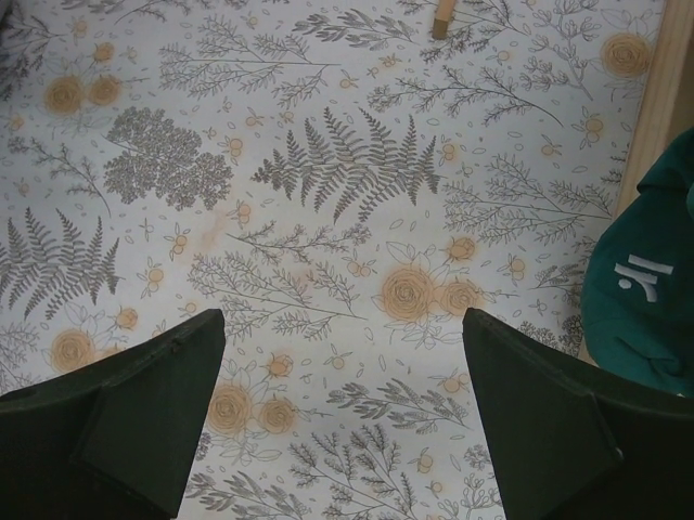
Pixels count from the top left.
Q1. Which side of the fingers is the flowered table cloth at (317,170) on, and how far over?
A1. About 25 mm left, I think.

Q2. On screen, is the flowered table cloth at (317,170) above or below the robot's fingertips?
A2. In the image, the flowered table cloth at (317,170) is above the robot's fingertips.

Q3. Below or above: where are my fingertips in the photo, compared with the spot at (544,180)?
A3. The fingertips appear below the spot at (544,180) in the photo.

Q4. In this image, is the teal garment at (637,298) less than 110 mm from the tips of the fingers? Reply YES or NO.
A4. NO

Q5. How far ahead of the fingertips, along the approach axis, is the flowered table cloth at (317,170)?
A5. 211 mm more.

